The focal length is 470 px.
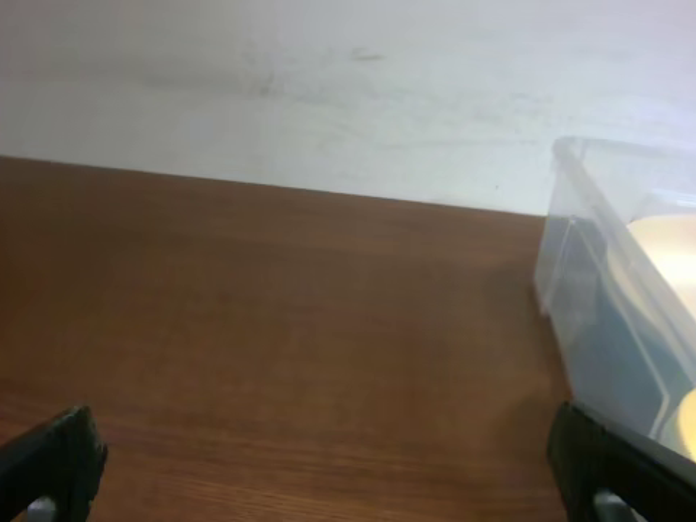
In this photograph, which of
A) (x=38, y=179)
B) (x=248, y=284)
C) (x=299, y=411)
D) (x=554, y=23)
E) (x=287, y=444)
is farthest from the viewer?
(x=38, y=179)

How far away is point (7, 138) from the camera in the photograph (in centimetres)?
62.9

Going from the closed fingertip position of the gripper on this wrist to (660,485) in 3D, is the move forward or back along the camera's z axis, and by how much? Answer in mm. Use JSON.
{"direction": "back", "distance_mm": 28}

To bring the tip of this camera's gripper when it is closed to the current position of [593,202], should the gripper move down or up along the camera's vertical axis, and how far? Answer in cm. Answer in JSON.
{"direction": "up", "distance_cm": 7.2}

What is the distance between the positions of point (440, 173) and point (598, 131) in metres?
0.187

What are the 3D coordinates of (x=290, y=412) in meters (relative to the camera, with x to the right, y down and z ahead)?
(-0.038, 0.099, 0.306)

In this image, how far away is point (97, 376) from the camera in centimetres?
31.5

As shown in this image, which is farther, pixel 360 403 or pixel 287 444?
pixel 360 403

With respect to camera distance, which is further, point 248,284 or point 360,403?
point 248,284

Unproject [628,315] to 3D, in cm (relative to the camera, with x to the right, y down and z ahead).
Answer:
(15.0, 2.9, 25.5)

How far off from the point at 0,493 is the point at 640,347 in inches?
10.40

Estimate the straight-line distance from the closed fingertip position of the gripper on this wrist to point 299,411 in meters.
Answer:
0.224

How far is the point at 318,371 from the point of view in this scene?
1.113ft

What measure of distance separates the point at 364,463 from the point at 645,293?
17.6 cm

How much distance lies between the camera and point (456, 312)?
41.9cm

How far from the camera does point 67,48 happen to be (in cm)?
56.1

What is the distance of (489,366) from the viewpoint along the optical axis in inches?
14.22

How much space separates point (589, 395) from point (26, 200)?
0.595 m

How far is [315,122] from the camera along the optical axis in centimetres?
58.3

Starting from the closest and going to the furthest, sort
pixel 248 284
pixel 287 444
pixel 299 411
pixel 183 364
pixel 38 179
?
pixel 287 444, pixel 299 411, pixel 183 364, pixel 248 284, pixel 38 179

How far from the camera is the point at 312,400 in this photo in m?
0.316

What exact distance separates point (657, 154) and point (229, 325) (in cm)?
40.0

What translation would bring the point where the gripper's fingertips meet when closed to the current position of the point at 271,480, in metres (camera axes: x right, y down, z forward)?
(-0.039, 0.090, 0.168)

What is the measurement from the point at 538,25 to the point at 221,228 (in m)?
0.407

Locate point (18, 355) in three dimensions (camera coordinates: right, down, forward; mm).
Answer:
(-235, 68, 323)

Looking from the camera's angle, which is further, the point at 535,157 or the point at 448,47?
the point at 535,157

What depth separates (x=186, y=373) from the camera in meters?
0.326
